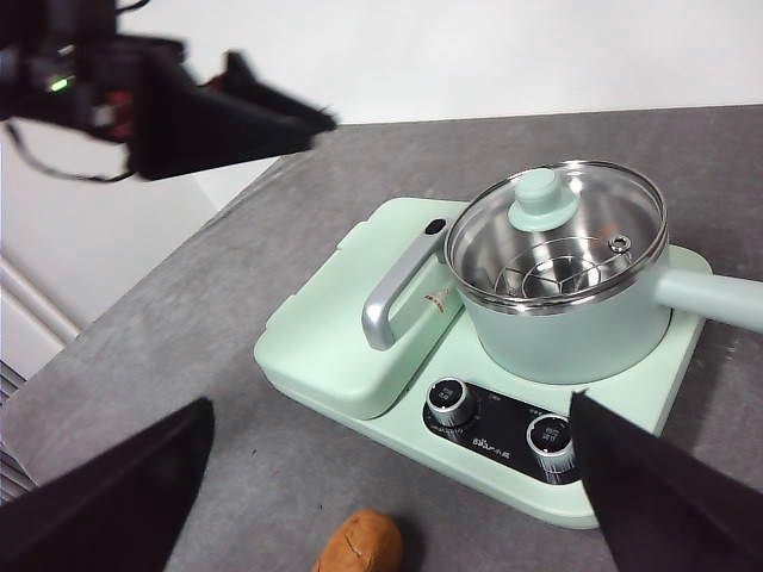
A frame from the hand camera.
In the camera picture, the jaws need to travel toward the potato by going down.
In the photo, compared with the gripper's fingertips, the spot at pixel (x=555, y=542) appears lower.
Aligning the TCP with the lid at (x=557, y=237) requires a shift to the right.
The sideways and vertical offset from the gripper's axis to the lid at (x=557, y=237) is 118 mm right and 36 mm down.
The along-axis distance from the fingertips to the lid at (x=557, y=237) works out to 266 mm.
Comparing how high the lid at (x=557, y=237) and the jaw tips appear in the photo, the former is higher.
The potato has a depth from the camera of 380 mm.
